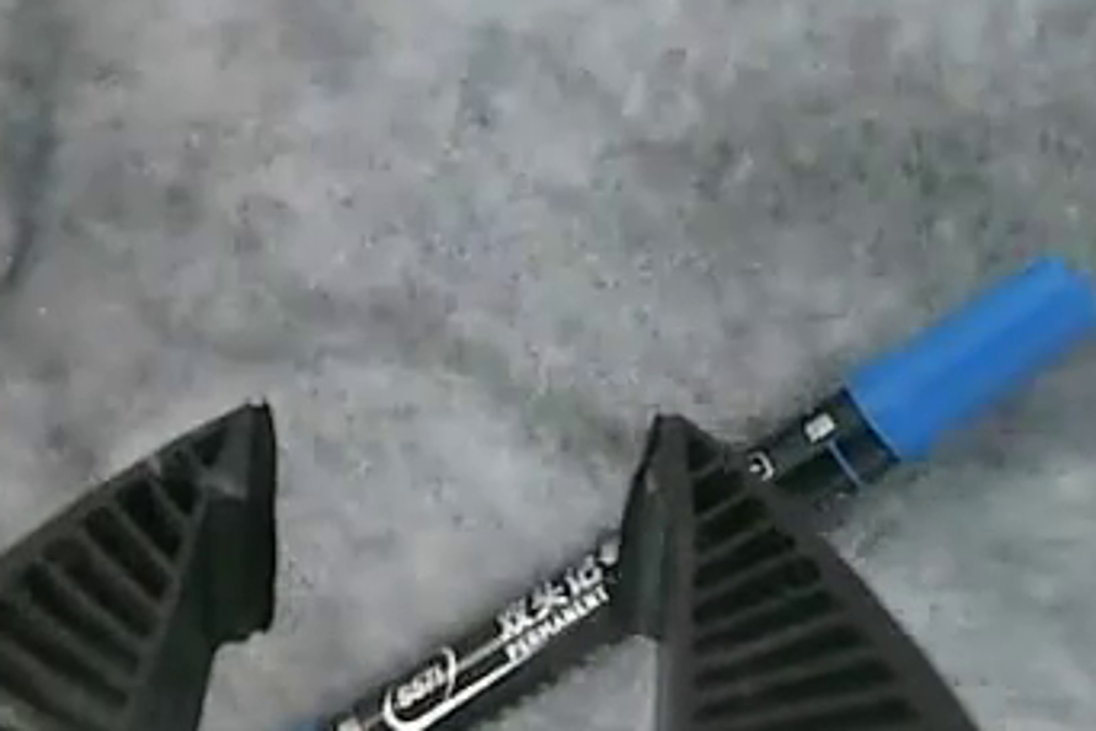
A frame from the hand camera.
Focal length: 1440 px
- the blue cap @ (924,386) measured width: 0.4 inches
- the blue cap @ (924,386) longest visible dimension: 1.1 inches
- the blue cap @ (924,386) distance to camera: 6.2 inches
